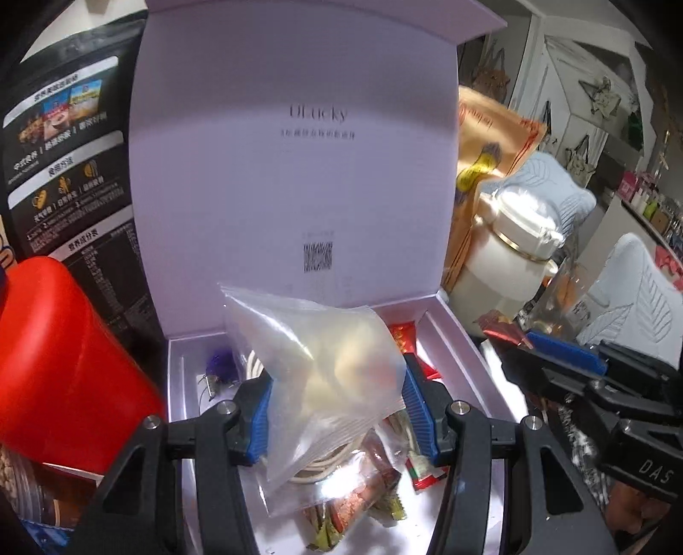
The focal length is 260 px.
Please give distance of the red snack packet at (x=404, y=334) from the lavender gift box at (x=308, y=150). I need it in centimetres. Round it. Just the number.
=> 16
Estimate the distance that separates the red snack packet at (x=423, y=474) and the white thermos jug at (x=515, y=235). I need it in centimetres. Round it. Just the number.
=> 21
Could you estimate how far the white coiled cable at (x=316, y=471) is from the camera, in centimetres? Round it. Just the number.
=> 10
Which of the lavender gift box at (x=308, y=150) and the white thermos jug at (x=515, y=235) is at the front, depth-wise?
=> lavender gift box
